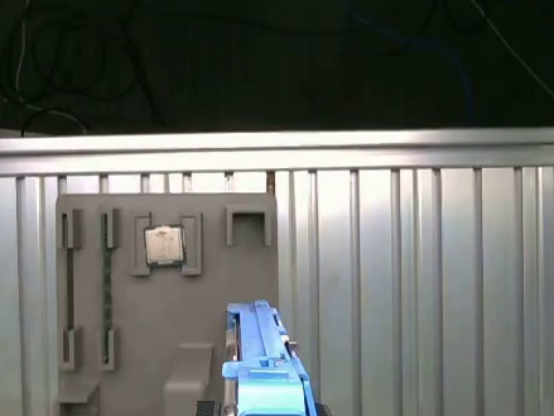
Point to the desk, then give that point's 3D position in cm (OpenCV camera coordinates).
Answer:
[466,333], at (18.2, 12.0, 48.9)

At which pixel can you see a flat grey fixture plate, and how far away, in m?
(150, 340), 0.455 m

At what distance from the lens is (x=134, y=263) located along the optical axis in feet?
1.466

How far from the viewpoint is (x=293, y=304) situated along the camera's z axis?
0.476m

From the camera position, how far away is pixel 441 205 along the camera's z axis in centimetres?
49.1

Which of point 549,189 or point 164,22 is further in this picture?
point 164,22

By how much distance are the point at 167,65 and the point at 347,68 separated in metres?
0.474

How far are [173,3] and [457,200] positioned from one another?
1064 mm

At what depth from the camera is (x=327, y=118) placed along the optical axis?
1336mm

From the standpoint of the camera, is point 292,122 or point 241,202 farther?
point 292,122

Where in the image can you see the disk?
(261,352)

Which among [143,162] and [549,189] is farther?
[549,189]

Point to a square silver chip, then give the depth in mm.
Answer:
[164,245], 447 mm

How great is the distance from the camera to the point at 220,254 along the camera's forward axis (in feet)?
1.514

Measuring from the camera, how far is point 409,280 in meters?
0.486

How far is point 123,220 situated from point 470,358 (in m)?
0.355

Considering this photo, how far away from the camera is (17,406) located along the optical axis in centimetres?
45.2

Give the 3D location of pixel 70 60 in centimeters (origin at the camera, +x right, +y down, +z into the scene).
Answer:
(-54.2, -38.8, 127.9)

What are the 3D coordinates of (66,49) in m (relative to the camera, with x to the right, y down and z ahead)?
(-0.552, -0.414, 1.279)

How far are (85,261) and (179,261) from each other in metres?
0.089

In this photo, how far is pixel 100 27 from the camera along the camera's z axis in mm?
1287
